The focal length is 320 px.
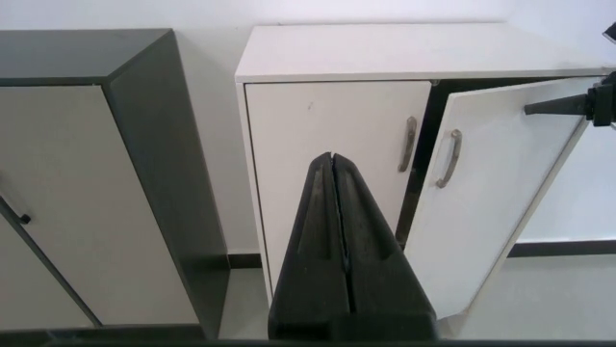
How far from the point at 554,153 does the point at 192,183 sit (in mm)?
711

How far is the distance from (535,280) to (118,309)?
121.7 cm

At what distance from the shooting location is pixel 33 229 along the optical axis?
1.777ft

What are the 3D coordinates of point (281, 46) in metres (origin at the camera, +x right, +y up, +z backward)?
(-0.039, 0.203, -0.490)

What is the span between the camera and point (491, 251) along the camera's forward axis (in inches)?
28.24

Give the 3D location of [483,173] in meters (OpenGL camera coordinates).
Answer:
(0.311, 0.006, -0.552)

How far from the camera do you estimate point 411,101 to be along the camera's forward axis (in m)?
0.44

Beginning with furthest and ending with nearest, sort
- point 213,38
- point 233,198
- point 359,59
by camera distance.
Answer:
point 233,198
point 213,38
point 359,59

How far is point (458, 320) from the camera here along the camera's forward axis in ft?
3.03

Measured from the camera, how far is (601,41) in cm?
63.9

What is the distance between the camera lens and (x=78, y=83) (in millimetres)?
397

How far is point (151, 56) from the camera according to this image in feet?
1.70

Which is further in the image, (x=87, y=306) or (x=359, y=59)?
(x=87, y=306)

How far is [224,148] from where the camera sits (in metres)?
0.76

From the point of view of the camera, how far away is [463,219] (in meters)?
0.62

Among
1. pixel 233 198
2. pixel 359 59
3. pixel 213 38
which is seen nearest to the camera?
pixel 359 59

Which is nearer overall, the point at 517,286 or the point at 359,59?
the point at 359,59

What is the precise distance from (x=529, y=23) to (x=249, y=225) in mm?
803

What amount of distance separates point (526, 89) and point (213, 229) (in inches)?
28.75

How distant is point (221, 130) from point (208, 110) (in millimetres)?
55

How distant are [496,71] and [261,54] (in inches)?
12.80

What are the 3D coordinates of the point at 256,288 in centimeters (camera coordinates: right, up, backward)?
(-15.4, -34.0, -96.1)
